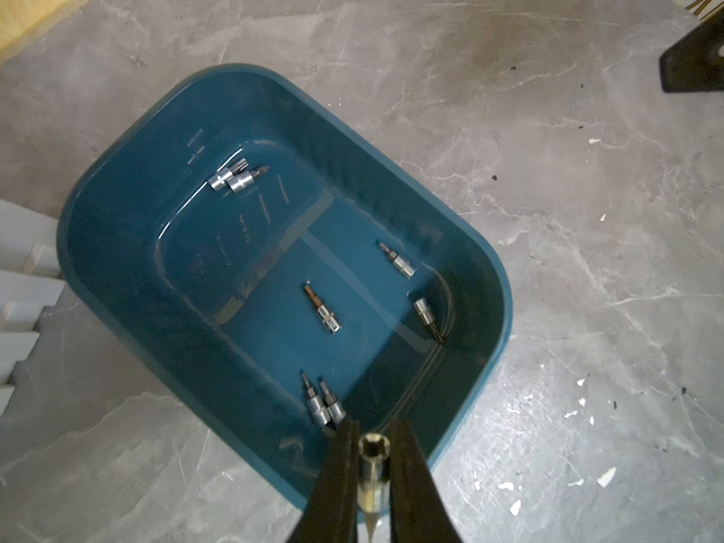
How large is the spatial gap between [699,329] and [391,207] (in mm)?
267

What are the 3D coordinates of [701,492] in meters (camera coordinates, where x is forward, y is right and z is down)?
(0.218, 0.247, 0.151)

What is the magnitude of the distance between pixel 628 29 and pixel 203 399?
1.522 feet

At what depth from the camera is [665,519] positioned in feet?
0.70

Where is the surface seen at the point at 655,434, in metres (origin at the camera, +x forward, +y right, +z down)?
(0.223, 0.220, 0.114)

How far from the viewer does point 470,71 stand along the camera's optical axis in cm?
27.1

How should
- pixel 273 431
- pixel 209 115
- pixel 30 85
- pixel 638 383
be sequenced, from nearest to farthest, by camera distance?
pixel 273 431 → pixel 209 115 → pixel 638 383 → pixel 30 85

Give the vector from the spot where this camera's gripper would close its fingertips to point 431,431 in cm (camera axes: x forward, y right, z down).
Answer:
(7.2, 3.6, 3.4)

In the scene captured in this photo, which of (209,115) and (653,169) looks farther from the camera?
(653,169)

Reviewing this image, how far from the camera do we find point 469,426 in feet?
0.72

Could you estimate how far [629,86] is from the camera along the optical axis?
0.27m

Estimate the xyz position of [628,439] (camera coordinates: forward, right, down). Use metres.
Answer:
(0.222, 0.198, 0.117)

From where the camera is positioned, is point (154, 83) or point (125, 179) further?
point (154, 83)

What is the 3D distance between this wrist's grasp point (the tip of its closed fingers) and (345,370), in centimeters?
12.7

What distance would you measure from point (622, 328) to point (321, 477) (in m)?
0.27

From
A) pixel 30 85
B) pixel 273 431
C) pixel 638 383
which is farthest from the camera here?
pixel 30 85

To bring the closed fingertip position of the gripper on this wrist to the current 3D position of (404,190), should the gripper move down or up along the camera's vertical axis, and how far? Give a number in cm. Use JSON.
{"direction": "up", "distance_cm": 9.5}

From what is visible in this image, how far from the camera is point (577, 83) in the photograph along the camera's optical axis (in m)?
0.27

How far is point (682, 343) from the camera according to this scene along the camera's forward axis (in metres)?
0.23

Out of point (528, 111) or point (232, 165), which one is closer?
point (232, 165)

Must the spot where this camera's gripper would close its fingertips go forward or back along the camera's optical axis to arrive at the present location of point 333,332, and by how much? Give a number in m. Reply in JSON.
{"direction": "forward", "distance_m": 0.127}

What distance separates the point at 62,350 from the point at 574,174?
1.379ft

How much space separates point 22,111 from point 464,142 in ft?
1.21

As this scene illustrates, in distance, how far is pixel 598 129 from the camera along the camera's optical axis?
26.5 centimetres

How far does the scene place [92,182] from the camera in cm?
17.3

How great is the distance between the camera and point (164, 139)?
0.20 m

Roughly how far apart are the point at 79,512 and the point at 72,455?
0.03m
